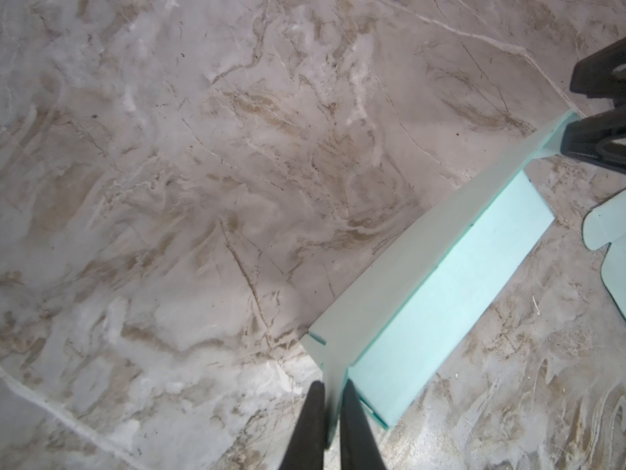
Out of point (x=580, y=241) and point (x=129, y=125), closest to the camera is point (x=129, y=125).
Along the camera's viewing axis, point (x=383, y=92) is 0.274m out.
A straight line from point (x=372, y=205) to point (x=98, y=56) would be 0.258m long.
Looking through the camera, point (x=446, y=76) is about 0.292m away.
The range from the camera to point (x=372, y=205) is 0.244m.
